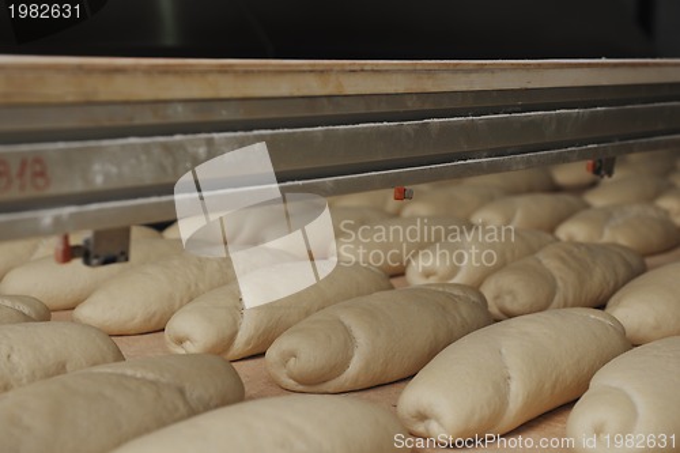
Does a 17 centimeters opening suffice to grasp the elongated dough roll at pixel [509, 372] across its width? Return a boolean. True
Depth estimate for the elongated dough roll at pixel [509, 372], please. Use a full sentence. Looking through the camera, the elongated dough roll at pixel [509, 372] is about 113.2 centimeters away.
